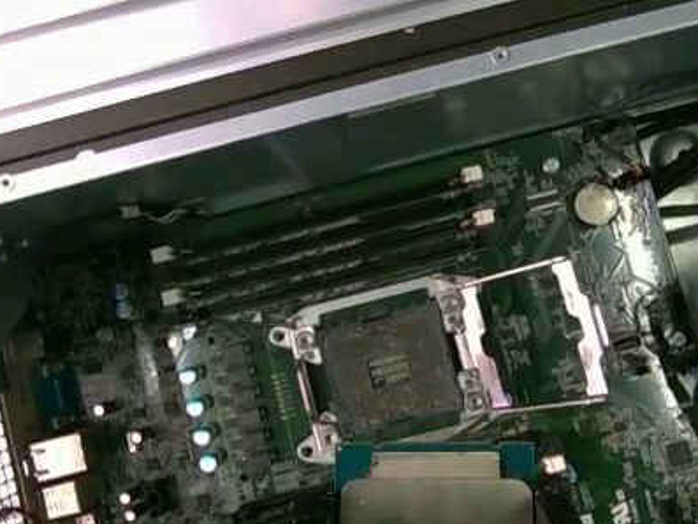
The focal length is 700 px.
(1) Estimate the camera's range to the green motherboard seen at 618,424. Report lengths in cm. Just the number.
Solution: 32.0
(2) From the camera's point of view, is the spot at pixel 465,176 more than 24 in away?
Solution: no
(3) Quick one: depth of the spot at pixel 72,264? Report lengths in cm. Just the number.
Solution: 34.3
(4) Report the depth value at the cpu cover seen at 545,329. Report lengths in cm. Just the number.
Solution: 32.5
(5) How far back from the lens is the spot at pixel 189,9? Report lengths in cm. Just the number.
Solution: 36.6
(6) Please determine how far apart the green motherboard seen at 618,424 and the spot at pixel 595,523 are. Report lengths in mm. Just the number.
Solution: 47
